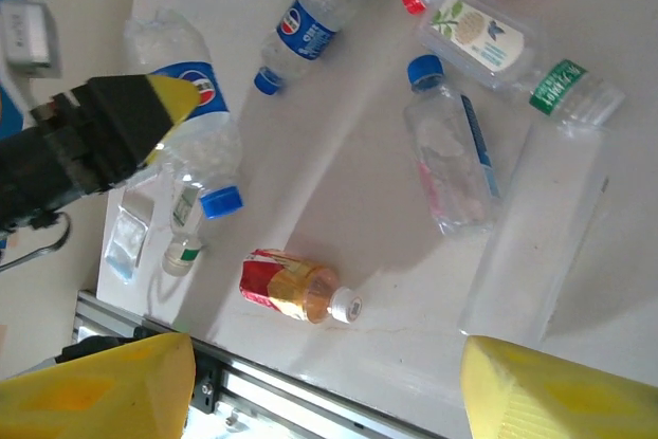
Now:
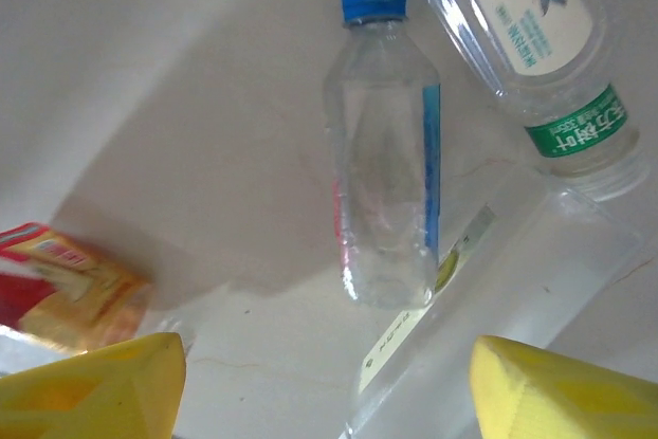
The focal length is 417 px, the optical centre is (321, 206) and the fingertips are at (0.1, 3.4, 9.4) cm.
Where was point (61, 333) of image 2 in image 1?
[285, 291]
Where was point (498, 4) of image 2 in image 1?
[471, 46]
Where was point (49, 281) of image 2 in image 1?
[279, 264]
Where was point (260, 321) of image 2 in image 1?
[404, 291]
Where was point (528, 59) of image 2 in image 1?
[496, 63]
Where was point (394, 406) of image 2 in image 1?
[487, 298]
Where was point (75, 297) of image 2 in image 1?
[292, 270]
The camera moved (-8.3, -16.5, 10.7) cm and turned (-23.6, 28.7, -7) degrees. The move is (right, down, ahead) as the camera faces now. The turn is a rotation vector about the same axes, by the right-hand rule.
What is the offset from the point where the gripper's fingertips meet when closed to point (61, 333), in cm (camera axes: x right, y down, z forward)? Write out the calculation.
In image 1: (285, 291)
Lens distortion: small
Corrected for the turn = (285, 291) rotated by (23.6, -28.7, 7) degrees = (39, 91)
Disparity in y = 91 - 333 = -242 px
Pixels from centre = 91 - 206 = -115 px
Depth = (focal length × move down - pixels from centre × move ahead) / disparity = (417 × (-16.5) - (-115) × 10.7) / (-242) = (-6880.5 - (-1230.5)) / (-242) = -5650 / (-242) = 23.3 cm
Right of the camera ≈ -14.7 cm
Down from the camera ≈ 7.2 cm
Offset = (right, down, depth) - fingertips = (-14.7, 7.2, 23.3) - (0.1, 3.4, 9.4) = (-14.8, 3.8, 13.9) cm
Is that point where the fingertips would close? no
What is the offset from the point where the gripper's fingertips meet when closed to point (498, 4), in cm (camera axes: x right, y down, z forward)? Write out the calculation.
In image 1: (471, 46)
Lens distortion: small
Corrected for the turn = (471, 46) rotated by (23.6, -28.7, 7) degrees = (298, -171)
Disparity in x = 298 - 498 = -200 px
Pixels from centre = 298 - 321 = -23 px
Depth = (focal length × move right - pixels from centre × move ahead) / disparity = (417 × (-8.3) - (-23) × 10.7) / (-200) = (-3461.1 - (-246.1)) / (-200) = -3215 / (-200) = 16.1 cm
Right of the camera = (x - centre x) × depth / focal length = (498 - 321) × 16.1 / 417 = 6.8 cm
Down from the camera = (y - centre y) × depth / focal length = (4 - 206) × 16.1 / 417 = -7.8 cm
Offset = (right, down, depth) - fingertips = (6.8, -7.8, 16.1) - (0.1, 3.4, 9.4) = (6.7, -11.2, 6.7) cm
Is that point where the fingertips would close? no
